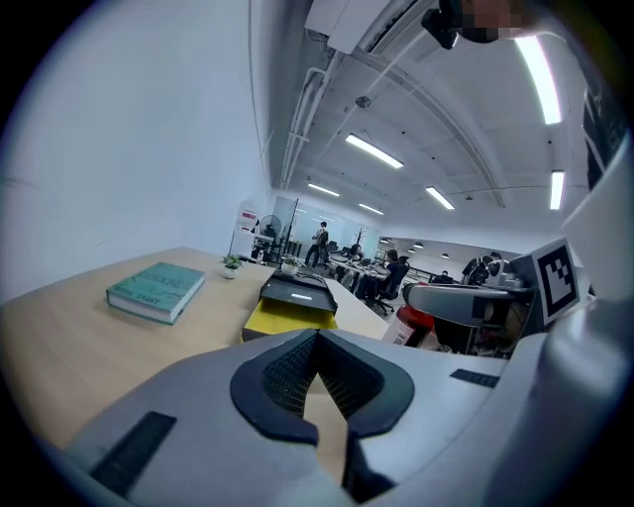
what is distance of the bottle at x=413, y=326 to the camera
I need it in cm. 13.4 cm
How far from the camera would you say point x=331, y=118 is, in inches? 106.3 in
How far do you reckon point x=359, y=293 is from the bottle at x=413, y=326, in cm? 280.4 cm
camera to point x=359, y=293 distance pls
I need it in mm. 2755 mm
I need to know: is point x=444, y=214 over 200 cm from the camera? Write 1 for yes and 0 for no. 1
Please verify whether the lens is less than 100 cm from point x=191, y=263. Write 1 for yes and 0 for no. 1
